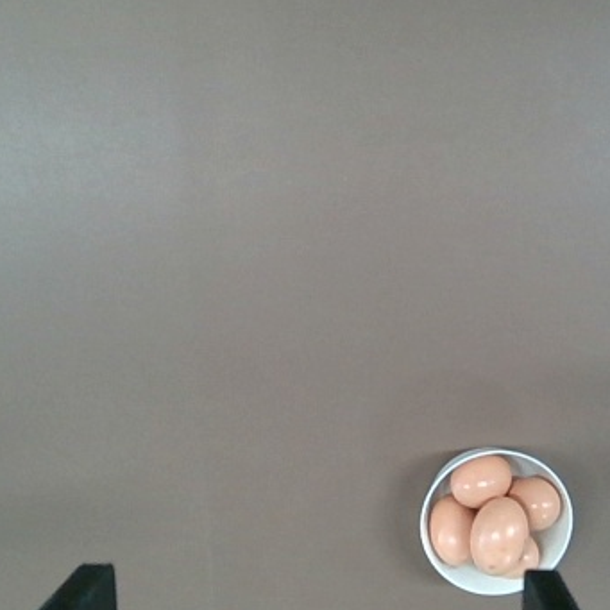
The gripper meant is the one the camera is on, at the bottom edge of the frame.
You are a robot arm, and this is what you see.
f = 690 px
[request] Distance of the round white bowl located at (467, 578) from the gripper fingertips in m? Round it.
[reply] Roughly 0.41m.
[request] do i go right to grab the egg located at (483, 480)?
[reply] Yes.
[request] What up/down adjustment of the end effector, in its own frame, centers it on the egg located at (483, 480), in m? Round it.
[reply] 0.10m down.
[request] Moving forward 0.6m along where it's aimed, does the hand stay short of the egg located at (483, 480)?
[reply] No.
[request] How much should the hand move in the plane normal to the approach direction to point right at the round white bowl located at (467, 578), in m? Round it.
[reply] 0.09m to the right / 0.18m down.
